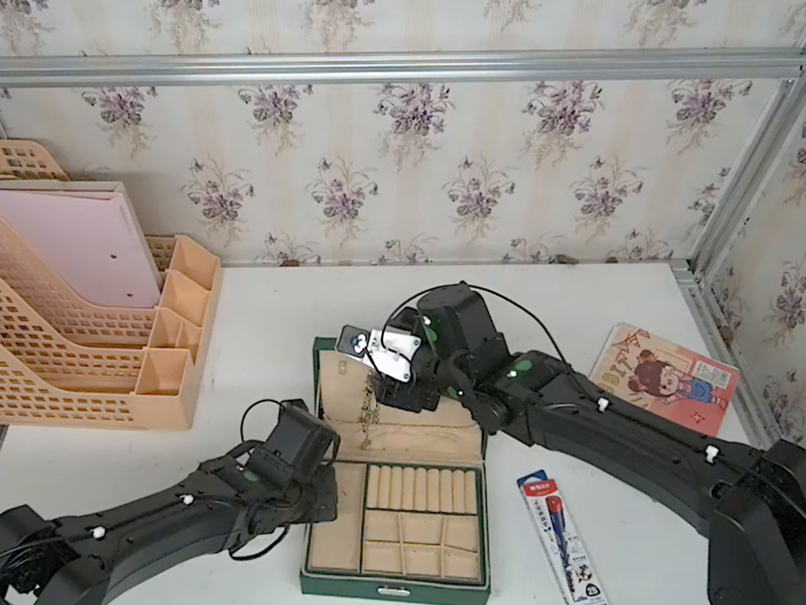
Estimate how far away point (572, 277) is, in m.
1.231
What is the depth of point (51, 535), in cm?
47.7
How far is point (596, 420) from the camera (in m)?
0.570
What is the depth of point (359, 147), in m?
1.106
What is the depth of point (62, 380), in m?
1.061
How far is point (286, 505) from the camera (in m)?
0.659
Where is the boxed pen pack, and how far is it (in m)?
(583, 595), 0.848 m
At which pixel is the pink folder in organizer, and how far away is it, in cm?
(97, 254), 97.0 cm
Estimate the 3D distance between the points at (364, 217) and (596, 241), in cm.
42.7
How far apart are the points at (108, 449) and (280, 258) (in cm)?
45.9
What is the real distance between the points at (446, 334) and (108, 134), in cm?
69.9
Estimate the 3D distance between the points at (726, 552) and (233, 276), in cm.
92.5
